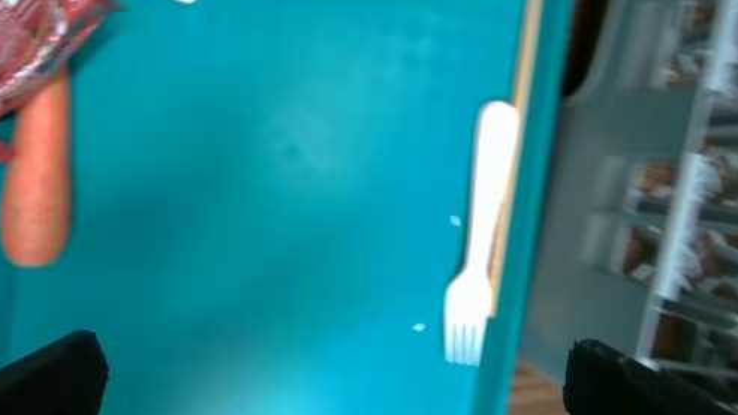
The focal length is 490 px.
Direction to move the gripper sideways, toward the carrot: left.
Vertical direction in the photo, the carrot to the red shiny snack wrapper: up.
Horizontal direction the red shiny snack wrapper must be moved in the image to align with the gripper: right.
